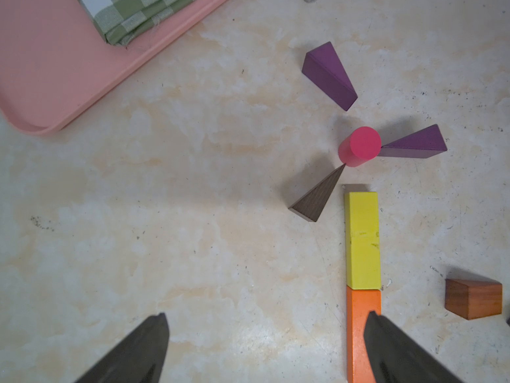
Q: If the camera panned right, would the orange bar at (363, 299)'s distance from the centre of the view grow? Answer in JSON.
A: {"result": "no"}
Q: If this photo were flipped upside down, would the yellow wooden bar at (361, 212) appear above the orange bar at (363, 299)? Answer in JSON.
A: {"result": "no"}
